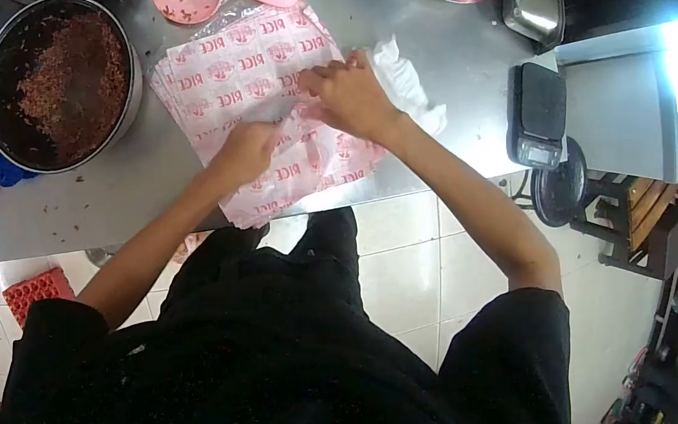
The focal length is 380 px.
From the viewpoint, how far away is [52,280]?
1068 mm

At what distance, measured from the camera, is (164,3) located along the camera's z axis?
0.439 meters

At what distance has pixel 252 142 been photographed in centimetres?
42.8

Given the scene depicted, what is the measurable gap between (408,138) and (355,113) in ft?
0.206

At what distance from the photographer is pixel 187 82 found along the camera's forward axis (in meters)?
0.484

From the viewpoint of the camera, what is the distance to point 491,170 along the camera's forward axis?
0.634 metres

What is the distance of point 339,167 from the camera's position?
1.810 ft

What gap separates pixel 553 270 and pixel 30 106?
0.715m

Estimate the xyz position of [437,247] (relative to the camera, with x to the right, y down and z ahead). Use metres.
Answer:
(0.414, 0.148, 1.542)

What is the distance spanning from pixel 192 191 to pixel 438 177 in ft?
0.879

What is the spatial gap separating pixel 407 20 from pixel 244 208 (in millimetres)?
399

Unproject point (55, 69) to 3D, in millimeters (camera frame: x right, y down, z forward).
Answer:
(-412, -217, 417)

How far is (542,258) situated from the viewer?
338 mm

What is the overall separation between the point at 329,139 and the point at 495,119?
0.324m

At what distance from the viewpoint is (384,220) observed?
1.553 m

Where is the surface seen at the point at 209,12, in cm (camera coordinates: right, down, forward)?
(-17.5, -29.0, 46.8)

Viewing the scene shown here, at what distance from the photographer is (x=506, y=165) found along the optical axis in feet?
2.101
